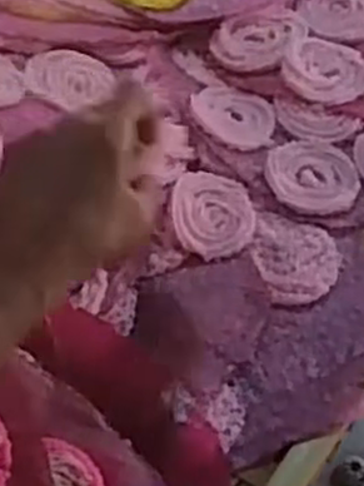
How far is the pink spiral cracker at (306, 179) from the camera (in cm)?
70.5
